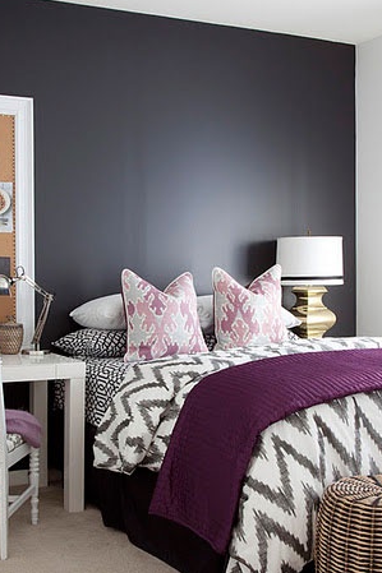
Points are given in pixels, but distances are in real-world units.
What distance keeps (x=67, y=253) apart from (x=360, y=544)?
2600 millimetres

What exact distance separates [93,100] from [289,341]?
1.66 meters

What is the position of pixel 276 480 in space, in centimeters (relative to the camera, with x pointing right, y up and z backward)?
(26, -59, -260)

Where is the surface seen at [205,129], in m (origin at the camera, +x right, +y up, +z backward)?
(0.08, 0.90, -4.96)

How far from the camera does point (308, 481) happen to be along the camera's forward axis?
8.64 ft

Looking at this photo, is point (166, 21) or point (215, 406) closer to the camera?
point (215, 406)

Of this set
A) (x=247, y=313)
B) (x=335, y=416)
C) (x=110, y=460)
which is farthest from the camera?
(x=247, y=313)

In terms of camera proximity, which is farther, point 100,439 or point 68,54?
point 68,54

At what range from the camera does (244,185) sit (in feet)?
16.7

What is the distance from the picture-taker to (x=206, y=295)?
4.89 m

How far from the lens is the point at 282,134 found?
5232 mm

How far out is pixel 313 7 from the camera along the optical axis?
4694 millimetres

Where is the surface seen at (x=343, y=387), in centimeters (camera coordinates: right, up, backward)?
(50, -33, -282)

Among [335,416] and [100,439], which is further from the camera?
[100,439]

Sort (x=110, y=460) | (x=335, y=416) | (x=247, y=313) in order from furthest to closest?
(x=247, y=313) > (x=110, y=460) > (x=335, y=416)

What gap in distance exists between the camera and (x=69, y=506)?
3788 millimetres

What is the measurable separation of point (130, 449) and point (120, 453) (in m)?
0.08

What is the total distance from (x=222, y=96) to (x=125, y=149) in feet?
2.34

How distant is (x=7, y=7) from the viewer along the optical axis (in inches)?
173

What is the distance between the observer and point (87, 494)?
401cm

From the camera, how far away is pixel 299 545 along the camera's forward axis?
2.60 metres

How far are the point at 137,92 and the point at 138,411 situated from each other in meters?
2.19

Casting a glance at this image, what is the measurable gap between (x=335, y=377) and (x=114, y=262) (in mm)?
2057
